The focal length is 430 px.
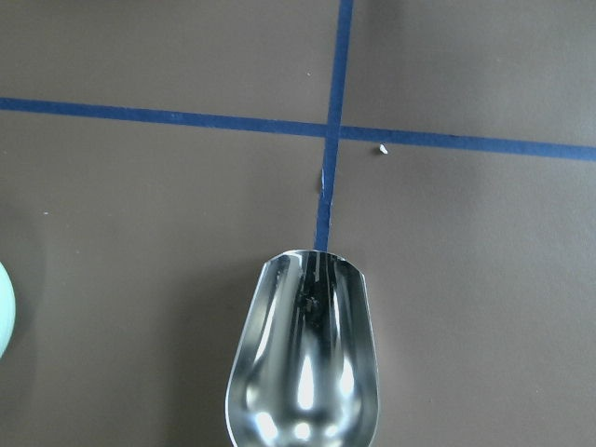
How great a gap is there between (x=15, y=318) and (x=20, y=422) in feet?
0.26

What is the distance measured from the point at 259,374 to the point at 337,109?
0.647 feet

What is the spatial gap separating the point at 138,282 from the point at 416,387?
0.22m

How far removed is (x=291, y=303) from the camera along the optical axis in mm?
295

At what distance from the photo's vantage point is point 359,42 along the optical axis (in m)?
0.32

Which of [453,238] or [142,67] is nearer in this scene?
[453,238]

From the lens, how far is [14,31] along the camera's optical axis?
34.4 centimetres

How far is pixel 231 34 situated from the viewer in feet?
1.08

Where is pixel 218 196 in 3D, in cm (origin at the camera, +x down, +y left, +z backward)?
(-2.0, 6.1, -32.4)

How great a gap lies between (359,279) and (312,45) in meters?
0.18

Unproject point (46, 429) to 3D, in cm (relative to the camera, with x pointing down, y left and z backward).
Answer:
(15.7, 19.1, -32.4)

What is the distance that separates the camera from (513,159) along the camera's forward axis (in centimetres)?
30.9

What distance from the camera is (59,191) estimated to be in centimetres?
33.3

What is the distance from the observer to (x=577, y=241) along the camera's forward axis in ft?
0.99

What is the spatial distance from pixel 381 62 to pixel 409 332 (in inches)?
7.84

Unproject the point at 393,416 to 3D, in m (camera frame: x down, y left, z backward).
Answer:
(0.138, -0.067, -0.306)

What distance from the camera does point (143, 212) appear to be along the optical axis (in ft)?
1.07

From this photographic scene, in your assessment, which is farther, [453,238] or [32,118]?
[32,118]

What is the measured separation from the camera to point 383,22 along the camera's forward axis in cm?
32.2

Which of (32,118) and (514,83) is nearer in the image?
(514,83)

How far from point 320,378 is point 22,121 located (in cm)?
30.1
